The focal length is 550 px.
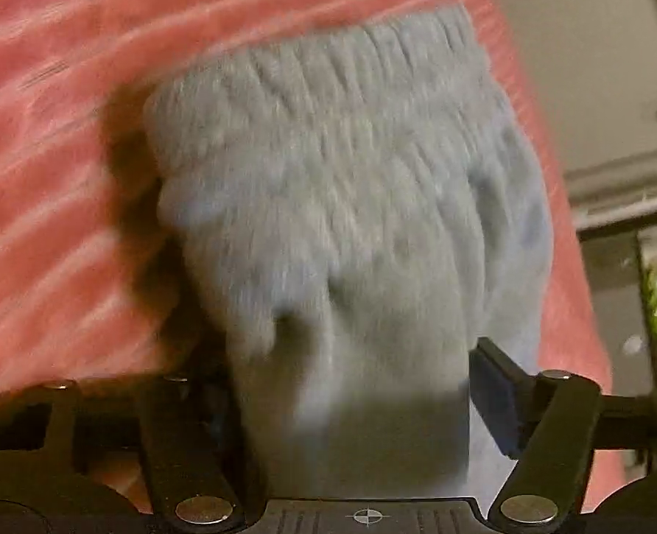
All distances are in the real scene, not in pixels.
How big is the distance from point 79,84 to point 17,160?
0.082 ft

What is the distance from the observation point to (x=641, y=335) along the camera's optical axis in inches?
55.57

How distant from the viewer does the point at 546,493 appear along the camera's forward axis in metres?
0.07

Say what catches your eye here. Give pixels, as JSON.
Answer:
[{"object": "elastic waistband", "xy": [320, 66]}, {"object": "grey pants", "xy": [357, 202]}]

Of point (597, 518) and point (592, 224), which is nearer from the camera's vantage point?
point (597, 518)

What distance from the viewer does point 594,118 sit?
5.343 feet

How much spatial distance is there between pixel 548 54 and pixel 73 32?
178.6 centimetres

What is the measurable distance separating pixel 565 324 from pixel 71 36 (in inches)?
16.87

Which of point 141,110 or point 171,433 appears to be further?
point 141,110

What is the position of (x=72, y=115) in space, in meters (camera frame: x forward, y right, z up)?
(0.108, -0.056, 0.032)

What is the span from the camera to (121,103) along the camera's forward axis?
121 millimetres

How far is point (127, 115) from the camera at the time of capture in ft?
0.40

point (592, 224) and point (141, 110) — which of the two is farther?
point (592, 224)

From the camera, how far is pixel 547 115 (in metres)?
1.69

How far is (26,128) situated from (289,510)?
87mm

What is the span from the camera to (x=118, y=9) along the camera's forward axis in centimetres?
12.0

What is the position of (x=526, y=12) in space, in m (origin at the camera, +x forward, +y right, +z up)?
(1.557, 0.629, 0.807)

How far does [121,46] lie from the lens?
121 mm
